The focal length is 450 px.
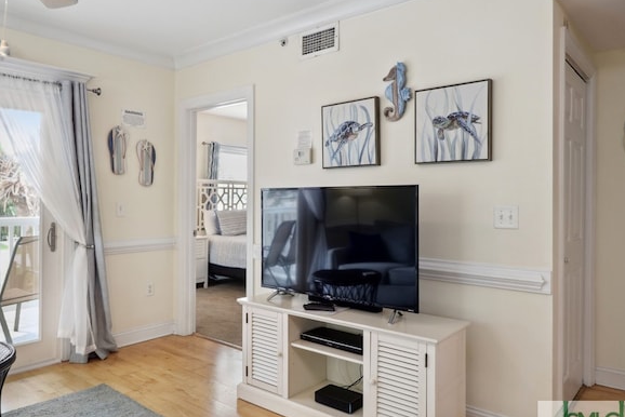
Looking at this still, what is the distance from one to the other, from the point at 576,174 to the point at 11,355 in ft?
10.8

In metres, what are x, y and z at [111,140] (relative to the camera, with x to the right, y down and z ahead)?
(-1.69, -0.57, 3.73)

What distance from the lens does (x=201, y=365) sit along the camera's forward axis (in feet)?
11.1

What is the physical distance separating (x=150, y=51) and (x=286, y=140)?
64.6 inches

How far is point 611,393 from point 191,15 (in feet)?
12.7

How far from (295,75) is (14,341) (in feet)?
9.29

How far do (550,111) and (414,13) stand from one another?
986 mm

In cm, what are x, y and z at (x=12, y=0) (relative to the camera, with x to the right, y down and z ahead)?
(-198, -137, 292)

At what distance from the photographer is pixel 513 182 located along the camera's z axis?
2347mm

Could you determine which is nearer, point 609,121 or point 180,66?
point 609,121

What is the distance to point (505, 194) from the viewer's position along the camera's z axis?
93.2 inches

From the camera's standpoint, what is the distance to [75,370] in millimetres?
3264

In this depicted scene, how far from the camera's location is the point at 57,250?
135 inches

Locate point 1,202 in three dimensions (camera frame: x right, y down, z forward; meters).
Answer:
(-2.23, -0.04, 3.15)

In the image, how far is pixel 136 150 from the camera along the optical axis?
154 inches

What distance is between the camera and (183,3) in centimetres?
299

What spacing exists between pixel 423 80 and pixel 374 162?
55 cm

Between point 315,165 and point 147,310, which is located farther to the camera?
point 147,310

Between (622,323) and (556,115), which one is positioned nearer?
(556,115)

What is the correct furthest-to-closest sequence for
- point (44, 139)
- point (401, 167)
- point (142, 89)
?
point (142, 89), point (44, 139), point (401, 167)

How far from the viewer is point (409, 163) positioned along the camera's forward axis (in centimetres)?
269

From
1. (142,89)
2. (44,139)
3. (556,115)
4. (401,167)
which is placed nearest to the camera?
(556,115)

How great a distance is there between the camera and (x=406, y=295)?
2.31m
